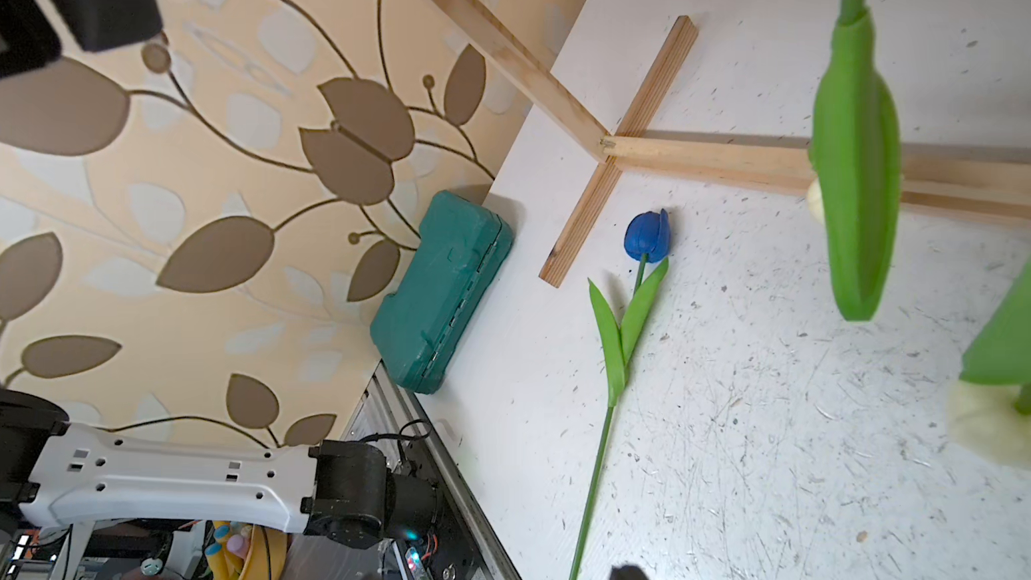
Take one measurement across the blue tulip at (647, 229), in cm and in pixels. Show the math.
True span ≈ 3.9 cm
Opposite edges: (647, 212), (647, 261)
Span in the image = 261 - 212 = 49 px
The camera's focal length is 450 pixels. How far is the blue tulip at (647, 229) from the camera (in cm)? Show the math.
Distance = focal length · true span / span in the image = 450 · 3.9 / 49 = 35.8 cm
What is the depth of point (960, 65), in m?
0.260
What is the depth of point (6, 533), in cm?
34.3
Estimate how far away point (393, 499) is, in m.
0.463
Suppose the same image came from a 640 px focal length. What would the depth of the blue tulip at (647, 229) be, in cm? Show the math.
Distance = focal length · true span / span in the image = 640 · 3.9 / 49 = 50.9 cm
